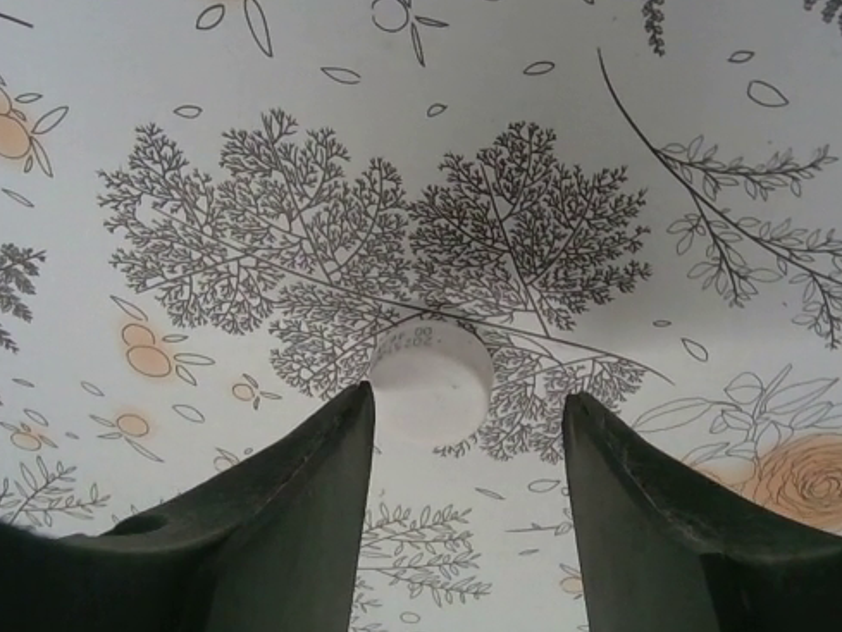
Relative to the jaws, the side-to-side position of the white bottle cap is 8 mm to the left.
